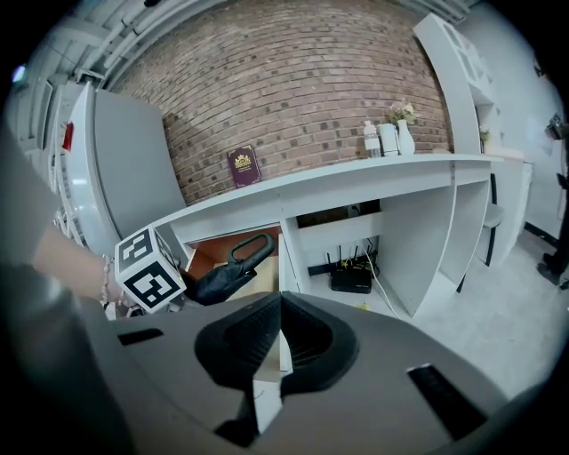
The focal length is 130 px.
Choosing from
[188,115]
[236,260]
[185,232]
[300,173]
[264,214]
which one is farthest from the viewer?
[188,115]

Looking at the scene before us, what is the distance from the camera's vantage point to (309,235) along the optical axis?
77.0 cm

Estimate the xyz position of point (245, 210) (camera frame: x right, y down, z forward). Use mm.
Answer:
(-83, -36, 292)

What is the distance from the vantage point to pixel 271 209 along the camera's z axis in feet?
0.95

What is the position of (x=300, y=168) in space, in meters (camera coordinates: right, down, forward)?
(0.105, -0.345, 0.761)

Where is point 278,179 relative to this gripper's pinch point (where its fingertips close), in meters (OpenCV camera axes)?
(0.000, -0.126, 0.098)

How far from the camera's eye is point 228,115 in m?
0.65

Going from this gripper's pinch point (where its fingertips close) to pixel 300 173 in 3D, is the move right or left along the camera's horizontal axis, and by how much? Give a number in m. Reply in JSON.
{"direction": "right", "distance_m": 0.034}

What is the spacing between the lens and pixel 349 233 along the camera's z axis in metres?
0.75

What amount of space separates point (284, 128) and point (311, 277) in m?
1.02

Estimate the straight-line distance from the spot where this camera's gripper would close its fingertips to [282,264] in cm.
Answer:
17.0

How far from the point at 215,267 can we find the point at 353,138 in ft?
3.19

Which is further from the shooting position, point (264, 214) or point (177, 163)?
point (177, 163)

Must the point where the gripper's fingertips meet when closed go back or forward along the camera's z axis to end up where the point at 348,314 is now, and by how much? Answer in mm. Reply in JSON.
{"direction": "back", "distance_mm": 39}

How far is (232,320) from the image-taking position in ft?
0.20

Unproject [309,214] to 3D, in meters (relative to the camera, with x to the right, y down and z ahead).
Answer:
(0.171, -0.075, 0.851)

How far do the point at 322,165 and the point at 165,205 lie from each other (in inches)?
37.80

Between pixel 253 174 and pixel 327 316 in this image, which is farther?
pixel 253 174

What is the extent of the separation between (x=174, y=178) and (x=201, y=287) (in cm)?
87.8

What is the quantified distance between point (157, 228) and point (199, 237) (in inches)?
19.48

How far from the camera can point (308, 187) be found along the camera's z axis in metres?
0.27

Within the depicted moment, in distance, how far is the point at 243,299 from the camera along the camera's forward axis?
0.298ft

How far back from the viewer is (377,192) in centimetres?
26.6

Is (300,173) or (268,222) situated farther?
(268,222)

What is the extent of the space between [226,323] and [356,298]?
918 millimetres

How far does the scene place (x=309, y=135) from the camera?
2.249 feet

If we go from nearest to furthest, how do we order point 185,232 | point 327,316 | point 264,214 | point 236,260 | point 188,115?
point 327,316 < point 236,260 < point 264,214 < point 185,232 < point 188,115
